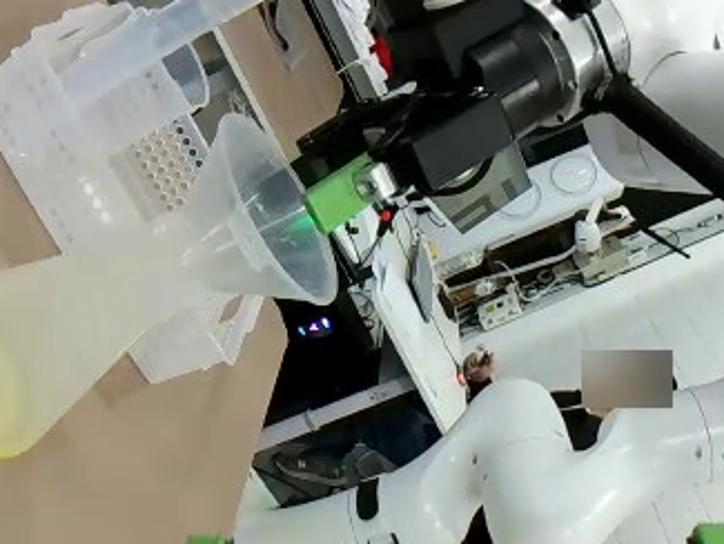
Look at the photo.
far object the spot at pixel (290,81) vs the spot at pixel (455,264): the spot at pixel (455,264)
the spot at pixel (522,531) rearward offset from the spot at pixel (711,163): 0.31m
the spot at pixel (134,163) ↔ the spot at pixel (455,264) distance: 2.57m
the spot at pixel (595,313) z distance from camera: 4.78m
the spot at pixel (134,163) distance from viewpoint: 0.74m
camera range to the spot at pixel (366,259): 2.03m
